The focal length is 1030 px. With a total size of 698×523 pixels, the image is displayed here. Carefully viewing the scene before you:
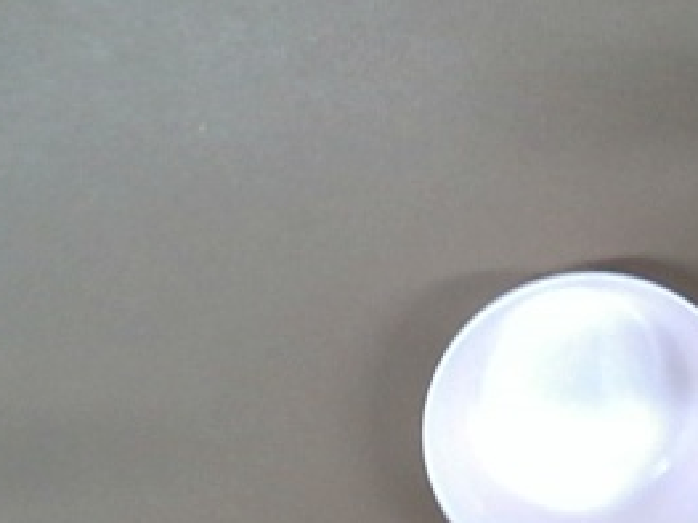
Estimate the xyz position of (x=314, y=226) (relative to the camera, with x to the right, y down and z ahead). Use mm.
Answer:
(-12, -12, 393)

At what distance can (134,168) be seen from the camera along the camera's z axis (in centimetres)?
40.0

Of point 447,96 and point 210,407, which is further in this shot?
point 210,407

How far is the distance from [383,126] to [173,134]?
76mm

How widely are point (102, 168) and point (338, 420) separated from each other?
4.99 inches

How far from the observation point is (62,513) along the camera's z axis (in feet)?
1.405

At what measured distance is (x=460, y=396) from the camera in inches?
14.84

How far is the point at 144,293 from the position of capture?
40.8cm

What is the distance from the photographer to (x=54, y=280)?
0.412 meters

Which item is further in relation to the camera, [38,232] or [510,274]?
[38,232]

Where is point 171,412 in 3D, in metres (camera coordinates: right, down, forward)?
(-0.068, 0.060, 0.414)

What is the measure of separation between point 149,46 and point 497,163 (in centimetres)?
12.9

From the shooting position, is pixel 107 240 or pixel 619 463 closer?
pixel 619 463

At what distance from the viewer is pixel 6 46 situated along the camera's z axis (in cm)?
40.1

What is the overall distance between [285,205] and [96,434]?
11.9cm

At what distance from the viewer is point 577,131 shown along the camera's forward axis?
37.1 cm

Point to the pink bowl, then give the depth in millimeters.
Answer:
[590, 428], 378 millimeters

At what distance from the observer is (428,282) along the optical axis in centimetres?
38.9
